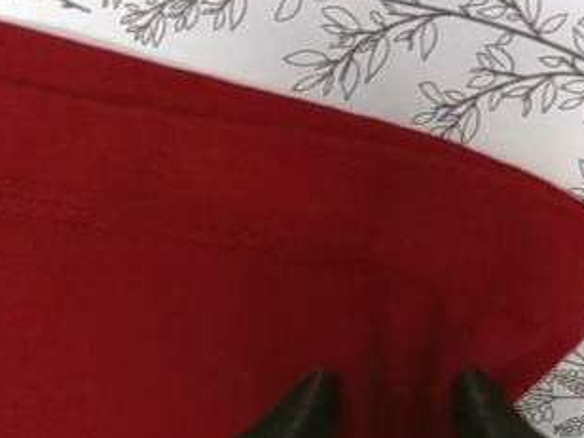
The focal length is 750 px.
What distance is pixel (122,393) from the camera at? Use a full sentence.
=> The estimated depth of pixel (122,393) from the camera is 0.155m.
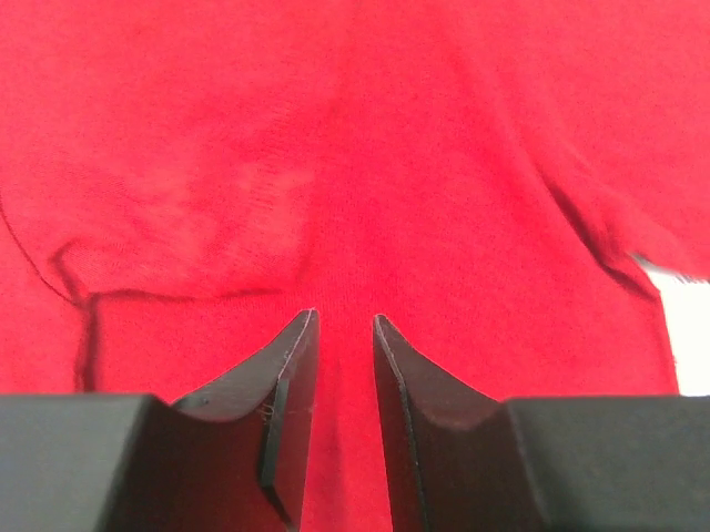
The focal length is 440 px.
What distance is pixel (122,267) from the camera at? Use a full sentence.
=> The estimated depth of pixel (122,267) from the camera is 0.174m.
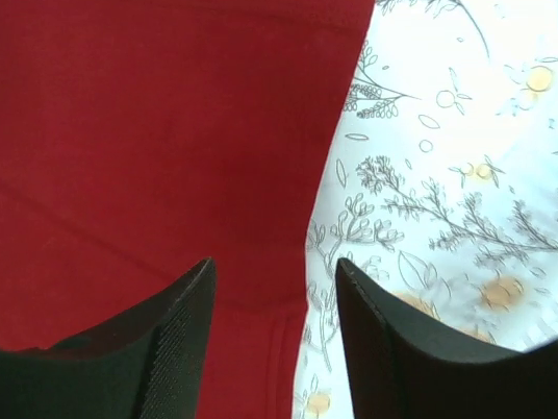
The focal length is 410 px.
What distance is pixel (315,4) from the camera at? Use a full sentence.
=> The estimated depth of pixel (315,4) from the camera is 0.179m.
